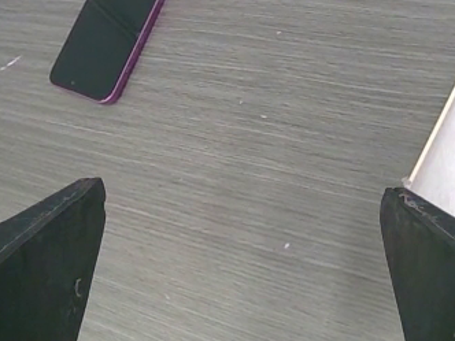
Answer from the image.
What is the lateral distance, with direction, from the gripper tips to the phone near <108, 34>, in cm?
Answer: left: 11.3 centimeters
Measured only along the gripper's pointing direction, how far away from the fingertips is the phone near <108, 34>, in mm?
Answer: about 259 millimeters
